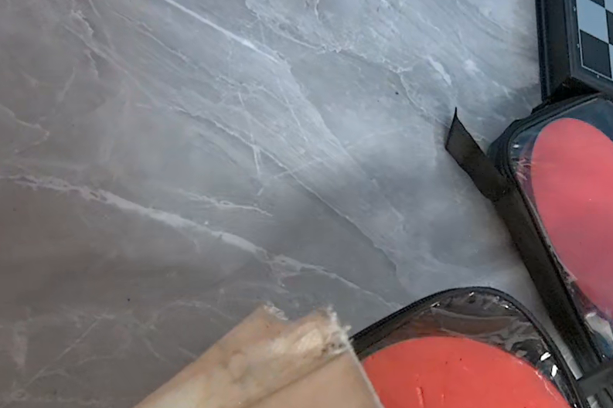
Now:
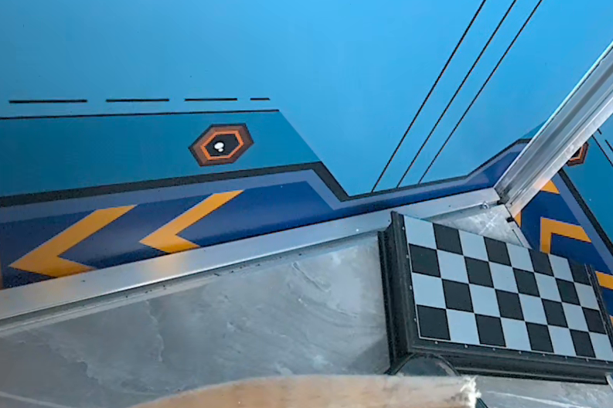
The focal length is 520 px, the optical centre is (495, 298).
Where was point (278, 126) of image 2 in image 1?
out of view
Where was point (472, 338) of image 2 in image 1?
out of view
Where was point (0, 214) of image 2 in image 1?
out of view
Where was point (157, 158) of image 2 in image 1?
out of view
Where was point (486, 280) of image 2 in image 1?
out of view
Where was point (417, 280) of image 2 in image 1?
[580, 2]
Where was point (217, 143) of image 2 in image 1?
out of view
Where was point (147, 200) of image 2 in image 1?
out of view
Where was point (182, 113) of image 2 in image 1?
out of view
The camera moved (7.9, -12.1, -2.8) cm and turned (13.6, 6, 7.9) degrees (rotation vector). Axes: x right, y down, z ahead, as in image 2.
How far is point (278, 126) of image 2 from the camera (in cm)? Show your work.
In image 1: out of view, so can't triangulate
Depth by eye ≈ 41.9 cm
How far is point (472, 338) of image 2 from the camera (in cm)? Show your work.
In image 1: out of view, so can't triangulate
Depth by eye ≈ 55.0 cm
